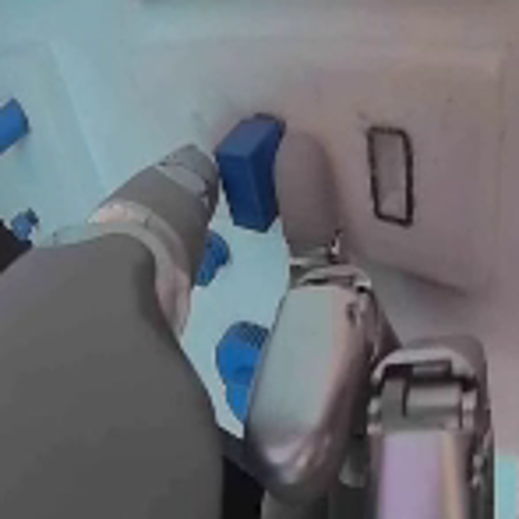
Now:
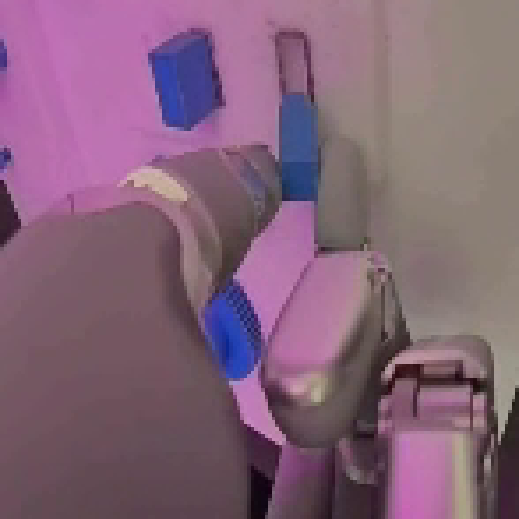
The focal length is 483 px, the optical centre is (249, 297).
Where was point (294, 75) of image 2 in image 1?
[390, 174]
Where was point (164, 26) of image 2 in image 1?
[222, 107]
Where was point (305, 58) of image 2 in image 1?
[405, 157]
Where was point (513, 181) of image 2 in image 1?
out of view
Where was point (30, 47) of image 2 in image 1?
[53, 113]
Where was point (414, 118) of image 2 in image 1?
out of view
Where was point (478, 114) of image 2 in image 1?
out of view
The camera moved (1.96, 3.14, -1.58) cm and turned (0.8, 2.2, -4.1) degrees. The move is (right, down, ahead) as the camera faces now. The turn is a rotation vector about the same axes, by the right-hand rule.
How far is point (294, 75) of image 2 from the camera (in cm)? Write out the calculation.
In image 1: (390, 174)
Lens distortion: too large to triangulate
Depth ~ 13.5 cm
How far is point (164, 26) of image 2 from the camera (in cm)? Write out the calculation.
In image 1: (222, 107)
Lens distortion: too large to triangulate
Depth ~ 15.7 cm
